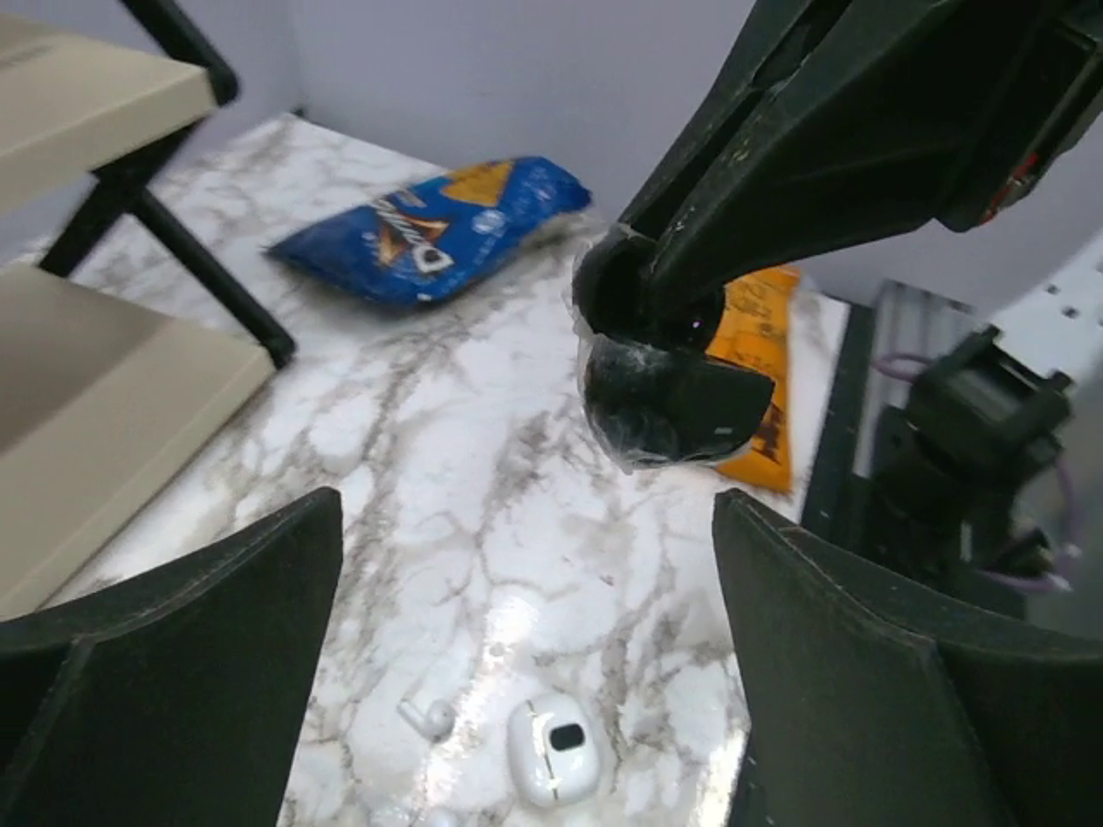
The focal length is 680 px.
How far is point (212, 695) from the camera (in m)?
0.092
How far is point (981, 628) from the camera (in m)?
0.075
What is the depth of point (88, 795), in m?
0.069
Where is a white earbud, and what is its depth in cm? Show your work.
Position in the image: (435, 724)
Opposite edges: (407, 721), (454, 721)
Span in pixels = 454 - 407 = 47 px
Physical span: about 2.5 cm
Distance from the camera = focal length * physical span / span in pixels = 680 * 2.5 / 47 = 36.2 cm
